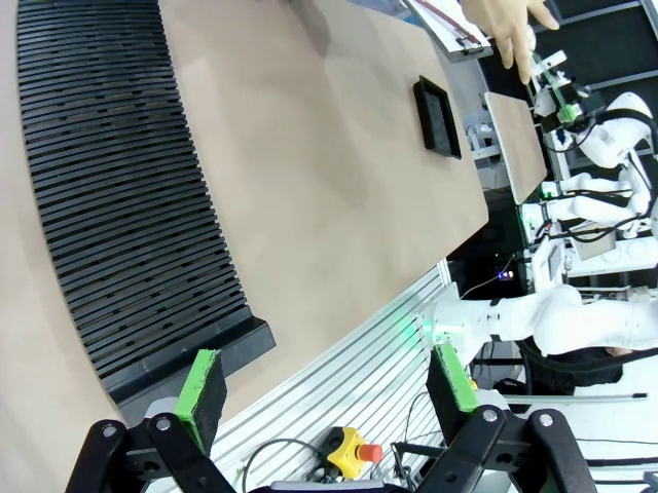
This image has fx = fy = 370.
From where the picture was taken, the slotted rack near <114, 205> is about 305 millimeters away.
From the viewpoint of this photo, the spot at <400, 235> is 667 millimeters away.
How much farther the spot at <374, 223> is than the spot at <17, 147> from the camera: 377 millimeters.
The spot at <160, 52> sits 349 millimeters from the camera.
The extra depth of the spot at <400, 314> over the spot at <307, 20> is 326 millimeters.
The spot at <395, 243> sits 654 millimeters from the camera.
